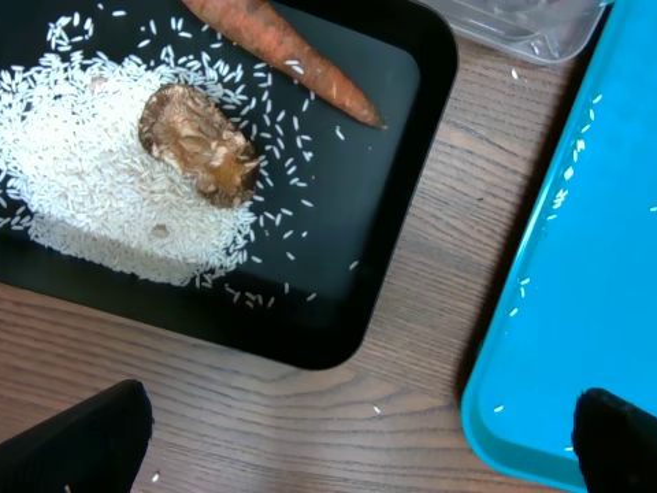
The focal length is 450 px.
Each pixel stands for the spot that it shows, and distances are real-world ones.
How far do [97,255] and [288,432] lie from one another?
6.14 inches

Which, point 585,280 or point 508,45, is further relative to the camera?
point 585,280

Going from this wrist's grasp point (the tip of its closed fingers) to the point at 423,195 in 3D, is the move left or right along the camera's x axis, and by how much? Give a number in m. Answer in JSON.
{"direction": "right", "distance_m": 0.049}

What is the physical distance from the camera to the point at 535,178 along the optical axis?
10.04 inches

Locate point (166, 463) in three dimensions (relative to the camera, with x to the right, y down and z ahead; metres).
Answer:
(-0.102, 0.138, 0.289)

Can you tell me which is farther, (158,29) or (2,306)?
(2,306)

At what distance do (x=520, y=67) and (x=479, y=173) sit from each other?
63 mm

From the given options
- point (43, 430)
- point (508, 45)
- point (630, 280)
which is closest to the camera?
point (43, 430)

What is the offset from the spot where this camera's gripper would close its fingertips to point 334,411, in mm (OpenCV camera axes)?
(-2, 71, 187)

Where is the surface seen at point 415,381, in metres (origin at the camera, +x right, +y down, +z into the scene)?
(0.056, 0.085, 0.278)

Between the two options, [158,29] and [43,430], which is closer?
[43,430]

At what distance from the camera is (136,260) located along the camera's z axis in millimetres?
263

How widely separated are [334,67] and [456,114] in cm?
7.4

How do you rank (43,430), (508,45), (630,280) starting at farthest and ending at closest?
(630,280), (508,45), (43,430)

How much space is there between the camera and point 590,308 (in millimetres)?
266

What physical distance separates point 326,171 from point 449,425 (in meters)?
0.180

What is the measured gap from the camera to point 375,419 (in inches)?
11.13

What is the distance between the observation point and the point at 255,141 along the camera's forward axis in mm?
250

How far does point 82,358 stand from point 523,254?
0.270m

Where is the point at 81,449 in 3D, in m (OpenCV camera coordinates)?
(-0.041, 0.034, 0.076)

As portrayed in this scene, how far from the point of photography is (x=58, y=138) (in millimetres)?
252

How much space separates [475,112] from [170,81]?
169 millimetres

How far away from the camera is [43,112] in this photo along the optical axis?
25.0cm

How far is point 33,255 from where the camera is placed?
261 mm

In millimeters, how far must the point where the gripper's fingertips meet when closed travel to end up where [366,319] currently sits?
160

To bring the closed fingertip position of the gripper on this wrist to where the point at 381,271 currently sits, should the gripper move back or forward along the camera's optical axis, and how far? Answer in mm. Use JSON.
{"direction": "forward", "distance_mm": 155}

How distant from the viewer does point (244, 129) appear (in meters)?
0.249
